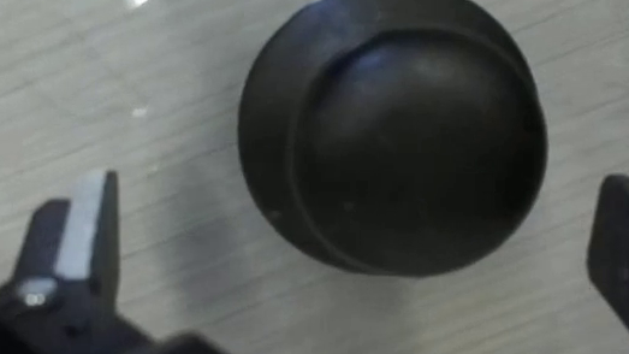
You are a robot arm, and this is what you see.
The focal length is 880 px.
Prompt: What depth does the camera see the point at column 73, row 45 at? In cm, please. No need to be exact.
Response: Somewhere near 20 cm.

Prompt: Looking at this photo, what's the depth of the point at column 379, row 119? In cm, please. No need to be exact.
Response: That's 15 cm.

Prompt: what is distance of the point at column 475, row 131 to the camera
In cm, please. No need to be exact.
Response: It's roughly 15 cm from the lens.

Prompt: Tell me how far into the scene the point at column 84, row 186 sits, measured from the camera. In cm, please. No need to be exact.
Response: Depth: 15 cm.

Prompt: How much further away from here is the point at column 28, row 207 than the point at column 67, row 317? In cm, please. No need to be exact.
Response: 9 cm.

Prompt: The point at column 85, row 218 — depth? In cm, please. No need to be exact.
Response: Approximately 14 cm.

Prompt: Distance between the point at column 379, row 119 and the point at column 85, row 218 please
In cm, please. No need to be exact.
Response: Somewhere around 5 cm.

